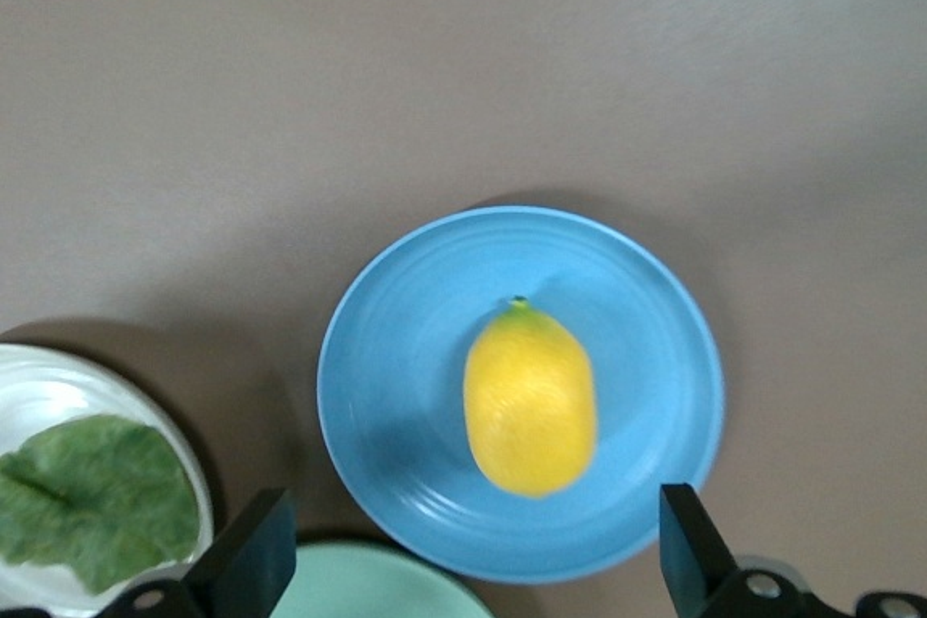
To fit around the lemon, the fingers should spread 6 centimeters.
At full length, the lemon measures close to 9 centimeters.
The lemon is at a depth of 26 centimeters.
